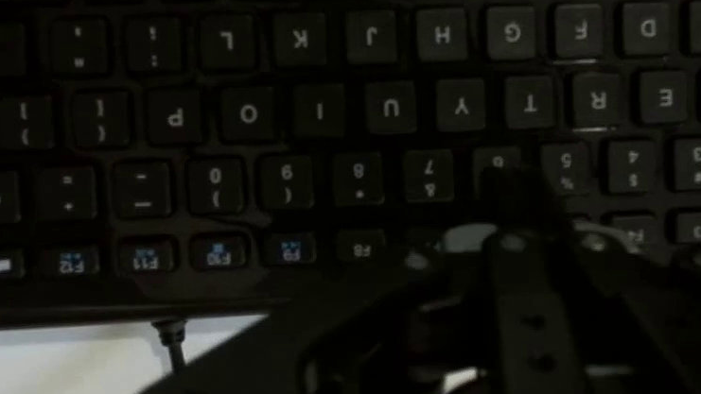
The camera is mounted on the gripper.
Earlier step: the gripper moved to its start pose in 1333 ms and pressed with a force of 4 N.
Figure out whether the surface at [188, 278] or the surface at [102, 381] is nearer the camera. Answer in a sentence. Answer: Of the surface at [102, 381] and the surface at [188, 278], the one in front from the camera's view is the surface at [188, 278].
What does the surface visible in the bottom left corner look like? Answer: It is a plain, pale, whitish surface.
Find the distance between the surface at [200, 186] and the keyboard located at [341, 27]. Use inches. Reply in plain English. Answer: Straight-line distance, the surface at [200, 186] to the keyboard located at [341, 27]: 2.2 inches.
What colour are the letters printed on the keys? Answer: The letters on the keys are white or light grey.
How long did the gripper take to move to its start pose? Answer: It took 1333 ms to move to its start pose.
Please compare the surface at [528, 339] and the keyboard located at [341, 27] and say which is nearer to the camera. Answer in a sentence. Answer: Comparing the surface at [528, 339] and the keyboard located at [341, 27], the smaller distance from the camera belongs to the surface at [528, 339].
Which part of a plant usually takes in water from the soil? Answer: The roots usually take in water from the soil.
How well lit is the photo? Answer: Dark and dimly lit overall.
